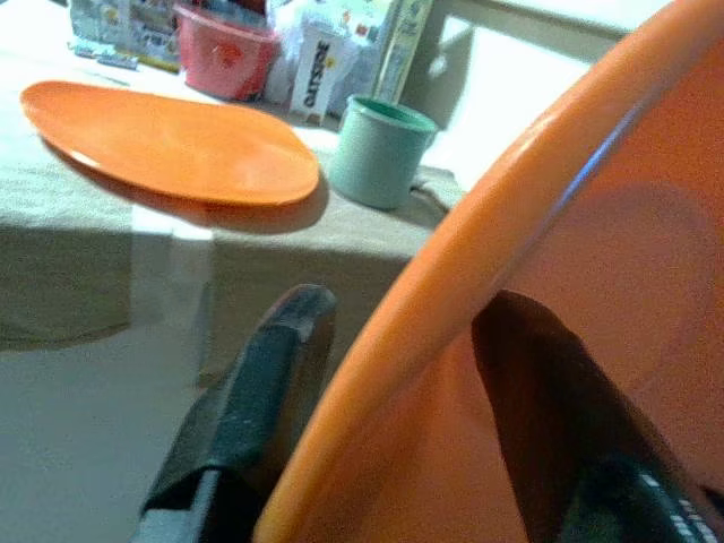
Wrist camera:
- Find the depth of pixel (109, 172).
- 30.5 cm
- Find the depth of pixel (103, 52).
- 55.9 cm
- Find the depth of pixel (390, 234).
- 39.5 cm
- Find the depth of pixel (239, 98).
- 58.9 cm
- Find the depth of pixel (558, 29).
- 49.6 cm
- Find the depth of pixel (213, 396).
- 6.4 cm
